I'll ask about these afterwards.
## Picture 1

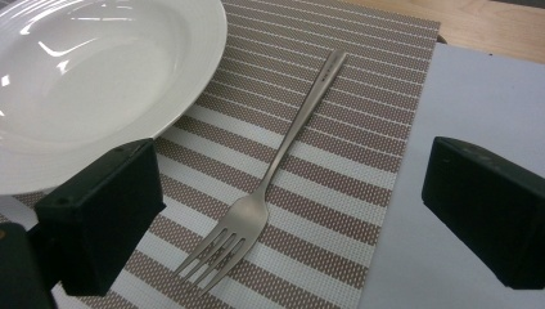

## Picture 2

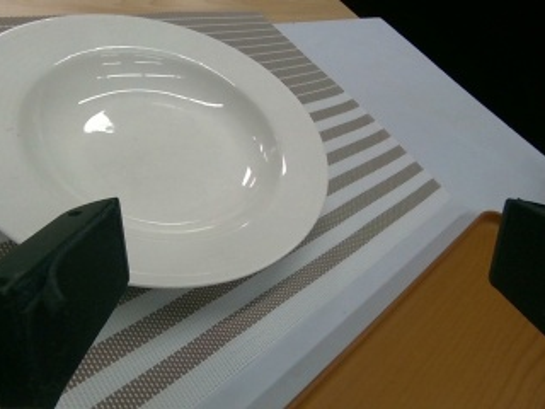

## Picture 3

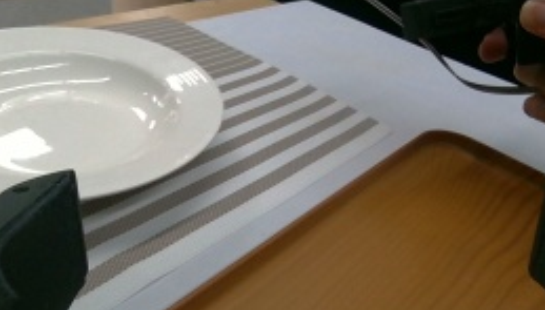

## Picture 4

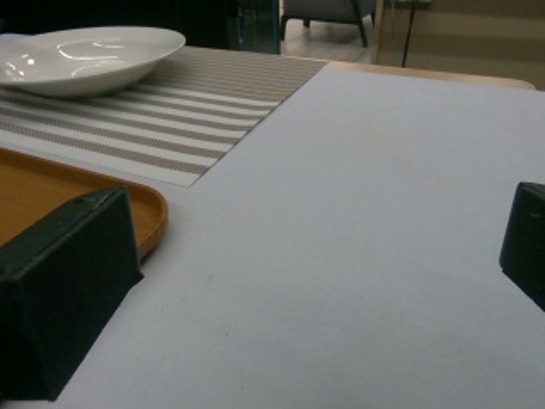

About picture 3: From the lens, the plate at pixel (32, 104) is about 32.2 centimeters away.
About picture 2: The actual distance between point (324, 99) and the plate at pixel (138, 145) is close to 20.1 centimeters.
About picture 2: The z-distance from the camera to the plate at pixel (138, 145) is 24.0 centimeters.
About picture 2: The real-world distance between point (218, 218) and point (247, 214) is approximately 1.8 centimeters.
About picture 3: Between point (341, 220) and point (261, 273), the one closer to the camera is point (261, 273).
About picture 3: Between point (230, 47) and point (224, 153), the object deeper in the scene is point (230, 47).
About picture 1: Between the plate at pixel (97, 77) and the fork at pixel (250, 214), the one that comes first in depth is the fork.
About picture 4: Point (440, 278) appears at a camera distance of 17.1 centimeters.
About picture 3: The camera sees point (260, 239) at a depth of 26.3 centimeters.
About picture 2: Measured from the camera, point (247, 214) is 22.3 centimeters away.
